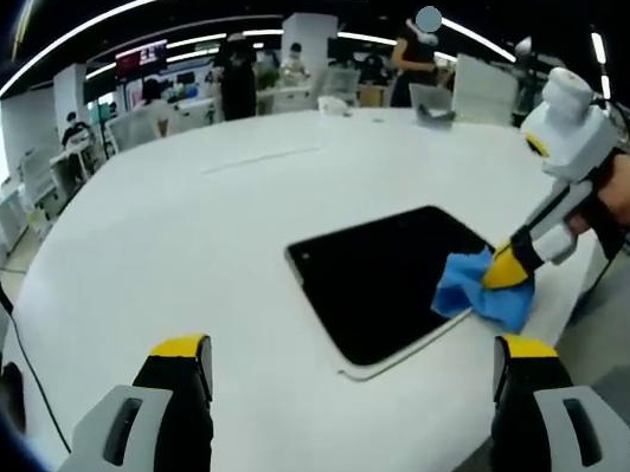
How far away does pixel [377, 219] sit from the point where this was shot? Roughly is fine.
12in
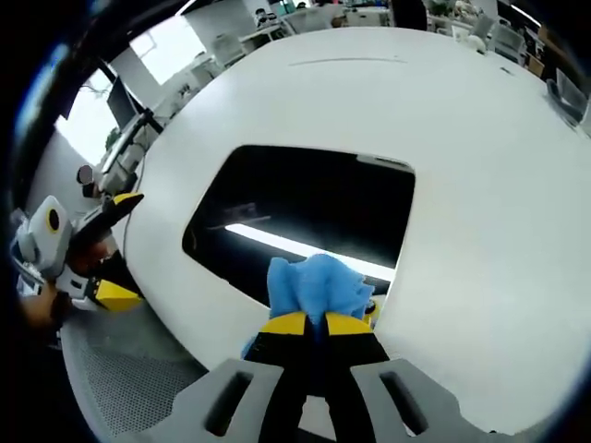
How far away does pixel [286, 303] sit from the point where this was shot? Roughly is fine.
4in
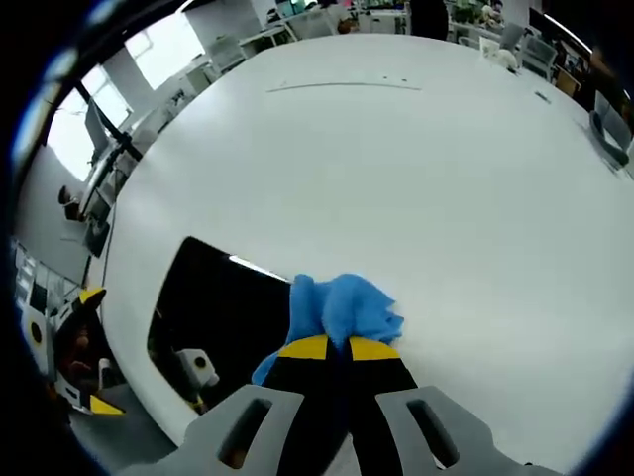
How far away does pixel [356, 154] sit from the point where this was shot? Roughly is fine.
8in
